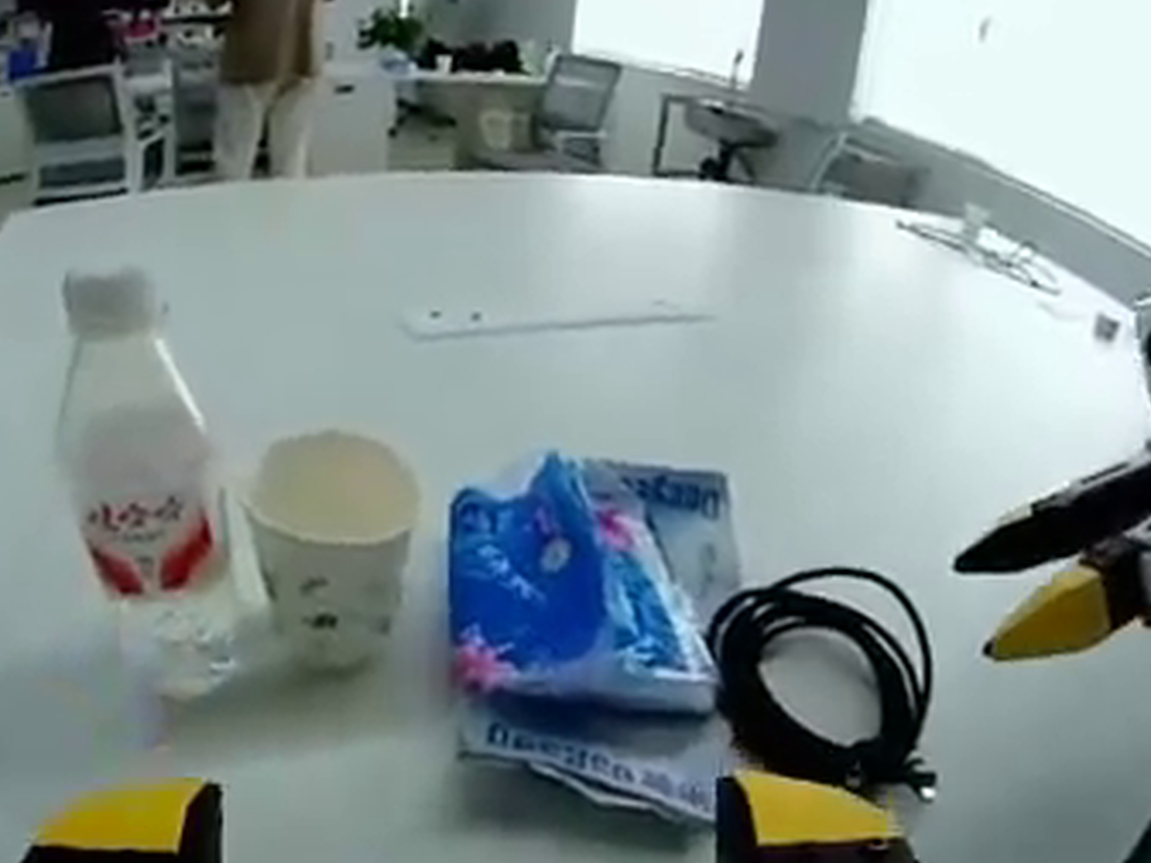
Please work out how wide the white paper cup is. Roughly is fine. Answer: about 2 inches
How long is the white paper cup at its longest point? Roughly is fine. Answer: about 4 inches
